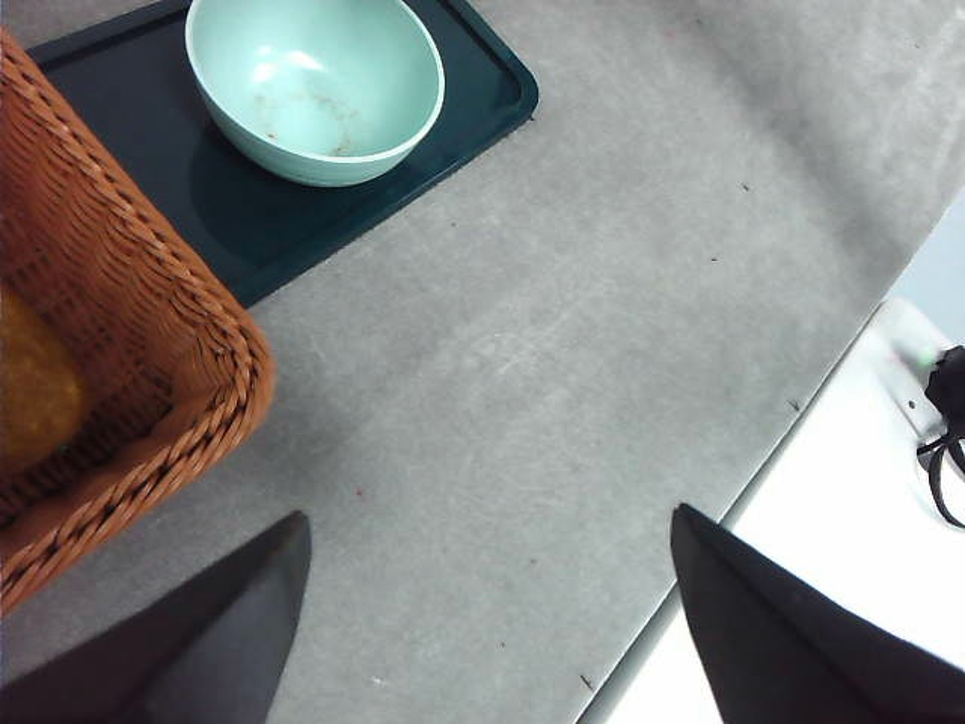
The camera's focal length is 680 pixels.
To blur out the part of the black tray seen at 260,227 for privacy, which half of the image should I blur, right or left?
Left
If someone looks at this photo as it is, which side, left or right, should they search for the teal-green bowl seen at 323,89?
Left
